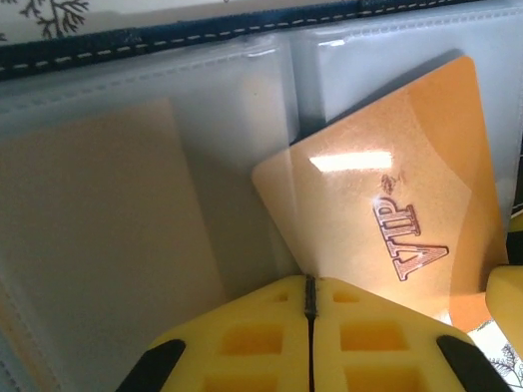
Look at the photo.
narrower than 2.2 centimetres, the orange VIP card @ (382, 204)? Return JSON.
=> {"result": false}
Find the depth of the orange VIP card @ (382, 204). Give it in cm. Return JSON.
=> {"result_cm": 9.0}
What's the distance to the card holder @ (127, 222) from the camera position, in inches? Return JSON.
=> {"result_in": 2.8}
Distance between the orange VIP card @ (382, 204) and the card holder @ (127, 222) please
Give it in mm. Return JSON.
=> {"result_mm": 54}
